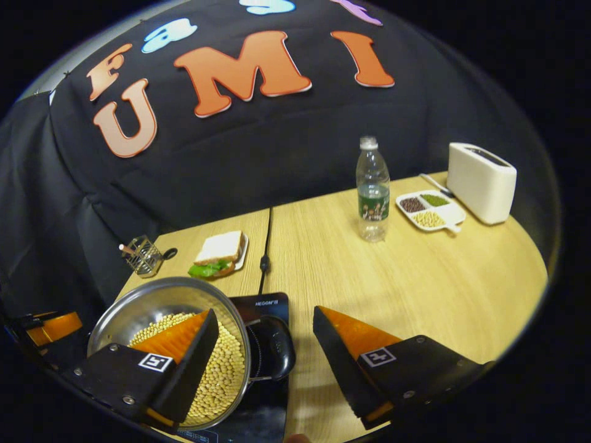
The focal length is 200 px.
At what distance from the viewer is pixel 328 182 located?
26.26 inches

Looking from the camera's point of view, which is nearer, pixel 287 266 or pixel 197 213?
pixel 287 266

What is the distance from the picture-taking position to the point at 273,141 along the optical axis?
0.575 m

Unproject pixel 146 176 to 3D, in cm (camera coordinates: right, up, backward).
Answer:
(-52.9, 20.8, -57.9)

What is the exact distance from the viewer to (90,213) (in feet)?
1.863

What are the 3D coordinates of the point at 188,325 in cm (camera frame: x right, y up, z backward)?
(-7.1, -8.1, -10.8)

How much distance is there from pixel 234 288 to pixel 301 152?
48.0 centimetres

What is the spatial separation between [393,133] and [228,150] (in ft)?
1.794

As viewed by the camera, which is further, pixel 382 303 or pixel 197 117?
pixel 197 117

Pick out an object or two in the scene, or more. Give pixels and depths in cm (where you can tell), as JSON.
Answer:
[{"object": "wire holder", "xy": [143, 256]}, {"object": "pot", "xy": [143, 311], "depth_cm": 22.1}, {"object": "plate", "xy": [242, 253]}, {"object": "white toaster", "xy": [481, 181]}, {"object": "water bottle", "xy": [372, 190]}, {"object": "cooktop", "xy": [266, 303]}]

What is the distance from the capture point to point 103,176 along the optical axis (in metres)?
0.522

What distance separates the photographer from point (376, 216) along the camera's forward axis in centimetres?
35.4

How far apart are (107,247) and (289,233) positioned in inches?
34.08

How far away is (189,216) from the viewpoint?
0.702 metres

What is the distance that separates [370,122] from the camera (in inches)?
21.67

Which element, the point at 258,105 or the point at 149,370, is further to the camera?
the point at 258,105

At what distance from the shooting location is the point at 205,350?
0.096 m

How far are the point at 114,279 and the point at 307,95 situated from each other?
3.790 ft
